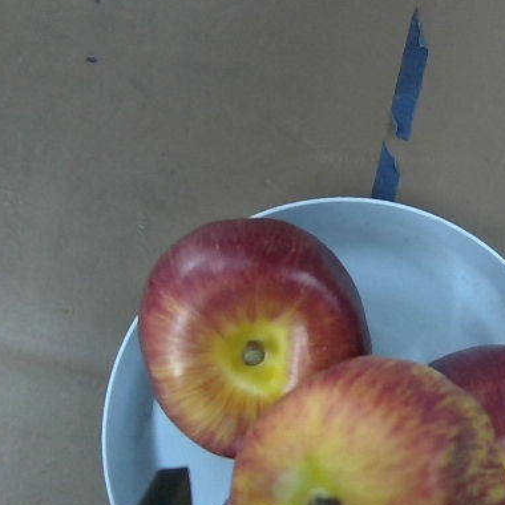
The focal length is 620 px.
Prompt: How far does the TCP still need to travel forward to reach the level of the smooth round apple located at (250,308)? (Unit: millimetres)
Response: 24 millimeters or so.

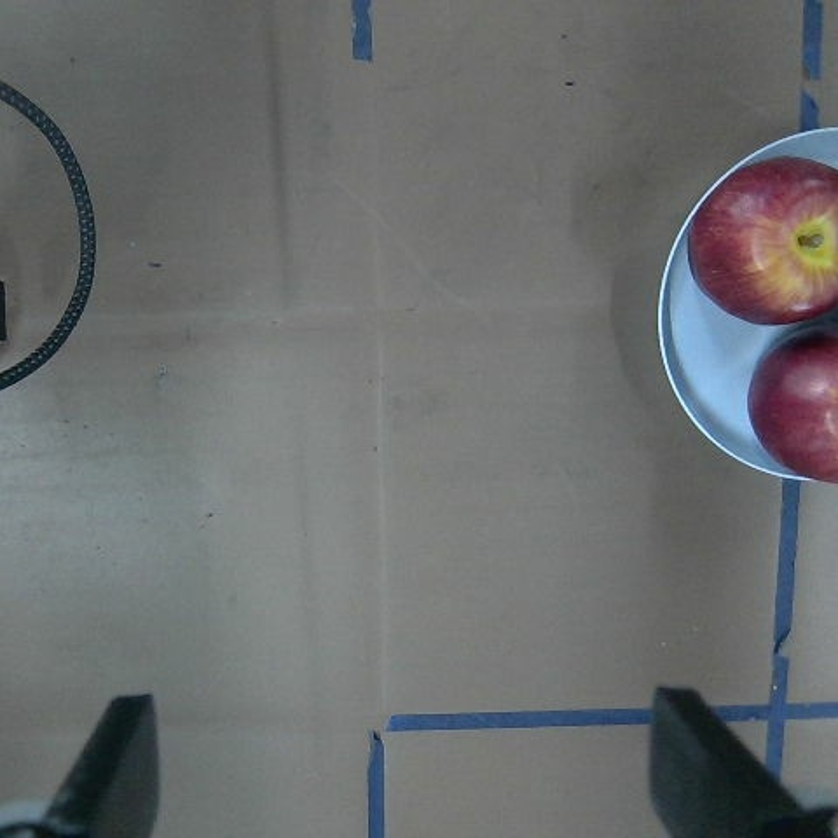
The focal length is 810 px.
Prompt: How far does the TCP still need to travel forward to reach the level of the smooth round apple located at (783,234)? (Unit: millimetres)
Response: 220 millimeters or so.

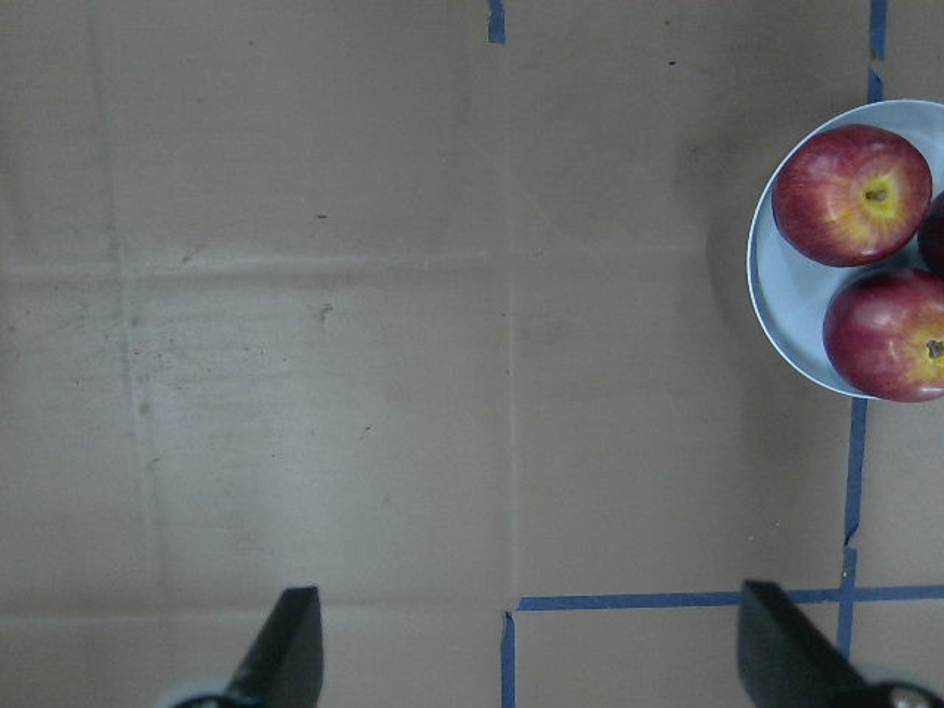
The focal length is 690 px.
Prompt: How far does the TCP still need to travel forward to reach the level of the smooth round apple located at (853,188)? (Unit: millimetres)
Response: 220 millimeters or so.

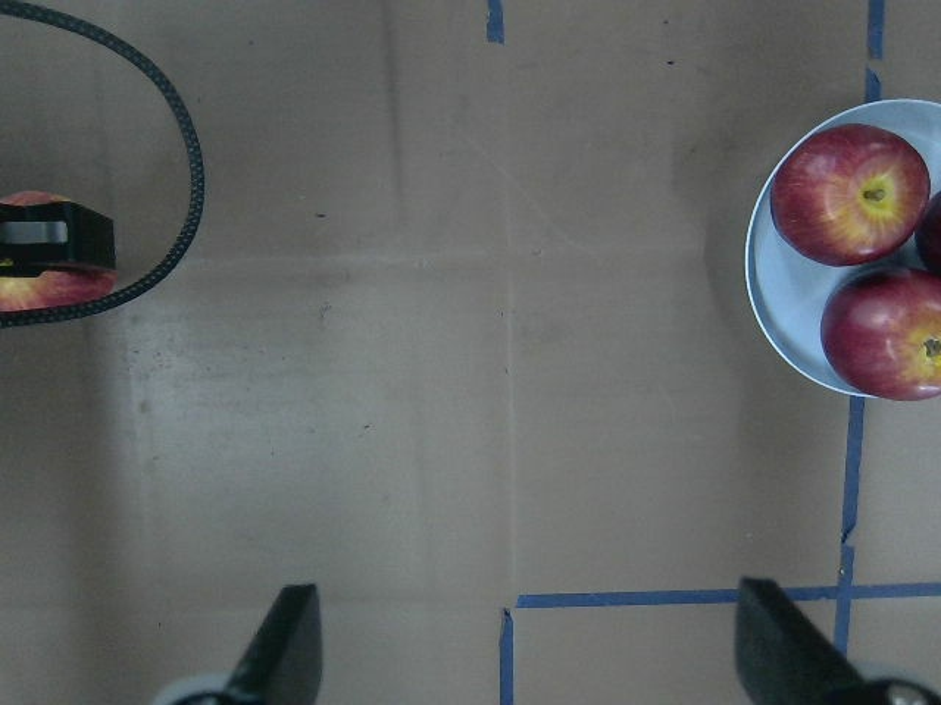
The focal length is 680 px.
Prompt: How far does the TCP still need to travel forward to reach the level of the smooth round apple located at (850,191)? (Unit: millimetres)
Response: 220 millimeters or so.

